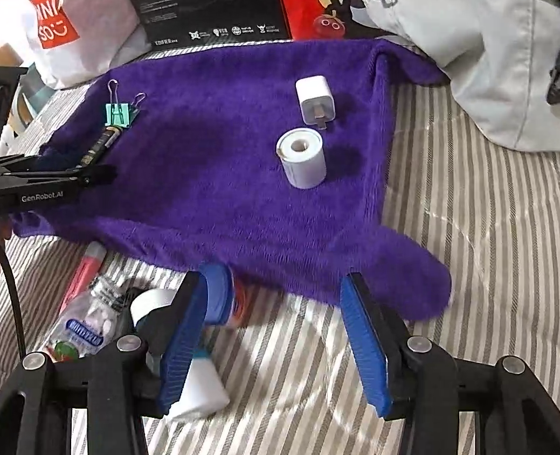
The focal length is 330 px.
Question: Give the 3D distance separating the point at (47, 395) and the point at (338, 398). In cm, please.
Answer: 14.4 centimeters

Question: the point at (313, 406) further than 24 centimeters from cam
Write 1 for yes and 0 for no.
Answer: 0

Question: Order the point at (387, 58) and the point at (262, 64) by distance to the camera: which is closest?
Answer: the point at (387, 58)

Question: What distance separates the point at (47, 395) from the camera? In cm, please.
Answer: 5.6 centimeters

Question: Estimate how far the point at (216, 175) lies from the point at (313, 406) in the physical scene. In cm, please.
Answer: 18.0 centimeters

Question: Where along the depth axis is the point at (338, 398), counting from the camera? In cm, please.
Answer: 16.1 centimeters

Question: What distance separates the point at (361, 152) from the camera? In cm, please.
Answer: 23.2 centimeters

